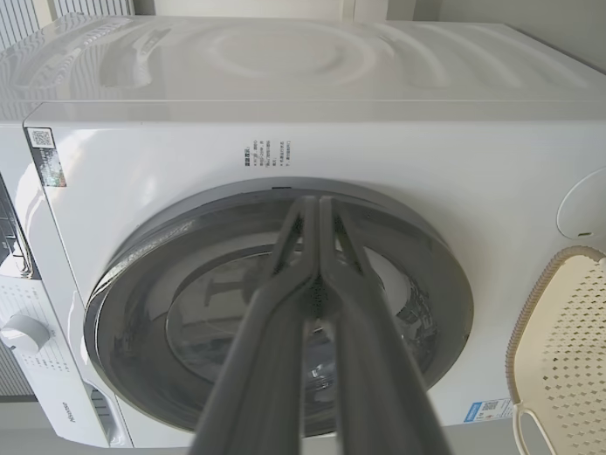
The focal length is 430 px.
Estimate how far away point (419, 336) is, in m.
0.538
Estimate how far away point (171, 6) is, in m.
1.268
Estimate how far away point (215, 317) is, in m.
0.562
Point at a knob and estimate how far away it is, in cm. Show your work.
Position in the image: (25, 334)
Edge pixels: (8, 320), (39, 348)
Apparent size = √((39 - 8)² + (348 - 320)²) = 42 px
Real size ≈ 5.3 cm
Depth = focal length · real size / apparent size = 430 · 5.3 / 42 = 54.3 cm
